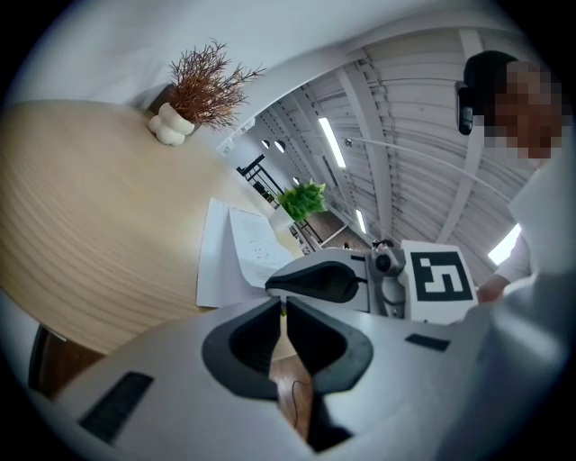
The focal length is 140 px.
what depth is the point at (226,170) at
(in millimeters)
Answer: Estimated at 609 mm.
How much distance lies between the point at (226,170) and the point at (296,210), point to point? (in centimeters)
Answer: They're about 40.0 cm apart.
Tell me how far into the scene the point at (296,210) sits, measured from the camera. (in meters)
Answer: I'd say 0.598 m.
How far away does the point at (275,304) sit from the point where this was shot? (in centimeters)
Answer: 9.3 cm.
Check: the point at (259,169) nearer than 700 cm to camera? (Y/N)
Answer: Y
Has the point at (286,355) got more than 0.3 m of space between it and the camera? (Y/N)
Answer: N
